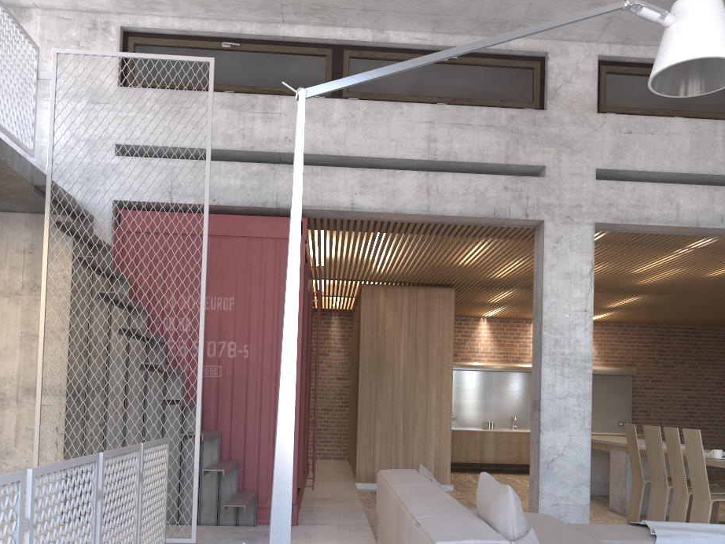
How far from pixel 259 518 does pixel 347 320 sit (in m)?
8.37

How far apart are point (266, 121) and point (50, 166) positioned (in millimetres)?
2145

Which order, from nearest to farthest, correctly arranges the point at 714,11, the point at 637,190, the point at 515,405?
the point at 714,11 < the point at 637,190 < the point at 515,405

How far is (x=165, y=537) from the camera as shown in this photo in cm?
543

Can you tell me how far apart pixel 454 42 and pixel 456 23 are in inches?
8.5

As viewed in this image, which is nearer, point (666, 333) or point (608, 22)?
point (608, 22)

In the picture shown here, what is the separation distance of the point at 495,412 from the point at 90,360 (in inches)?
374

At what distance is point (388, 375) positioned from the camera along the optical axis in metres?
10.7

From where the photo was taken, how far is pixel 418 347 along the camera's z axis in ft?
35.4

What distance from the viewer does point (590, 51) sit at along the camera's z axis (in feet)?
24.7

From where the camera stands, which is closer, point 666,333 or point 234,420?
point 234,420

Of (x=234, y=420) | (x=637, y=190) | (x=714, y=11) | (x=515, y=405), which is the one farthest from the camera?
(x=515, y=405)

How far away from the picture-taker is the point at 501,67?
298 inches

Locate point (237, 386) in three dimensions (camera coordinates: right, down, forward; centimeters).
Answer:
(-125, 114, 682)

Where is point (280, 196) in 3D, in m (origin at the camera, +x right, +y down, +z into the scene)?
(-0.82, -0.74, 7.07)

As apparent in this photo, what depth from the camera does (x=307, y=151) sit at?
718cm

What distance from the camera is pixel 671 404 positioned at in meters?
14.8

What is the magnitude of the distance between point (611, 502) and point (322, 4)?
6915mm

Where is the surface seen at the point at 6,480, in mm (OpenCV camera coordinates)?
(-1442, 838, 2710)

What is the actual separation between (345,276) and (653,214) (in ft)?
16.8

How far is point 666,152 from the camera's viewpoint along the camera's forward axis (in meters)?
7.38

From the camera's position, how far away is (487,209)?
716 cm

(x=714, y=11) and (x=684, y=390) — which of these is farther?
(x=684, y=390)
